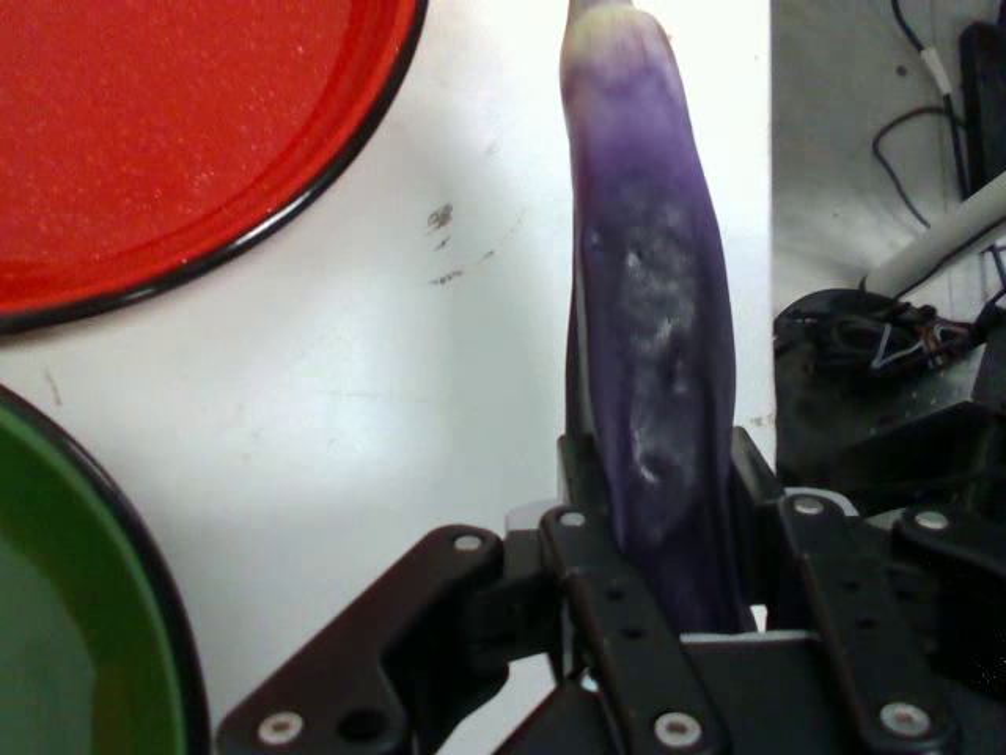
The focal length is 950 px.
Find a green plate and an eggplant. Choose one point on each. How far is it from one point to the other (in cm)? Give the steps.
Green plate: pixel (63, 598), depth ≈ 23.2 cm
Eggplant: pixel (648, 348), depth ≈ 16.6 cm
Offset across the image ≈ 14.4 cm
Depth offset = 23.2 - 16.6 = 6.6 cm
Distance = sqrt(offset across the image^2 + depth offset^2) = sqrt(14.4^2 + 6.6^2) = 15.8 cm
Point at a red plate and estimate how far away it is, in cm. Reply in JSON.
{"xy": [159, 142], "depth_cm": 27.1}
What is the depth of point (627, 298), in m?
0.169
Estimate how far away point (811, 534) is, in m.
0.139
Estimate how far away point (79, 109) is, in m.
0.270
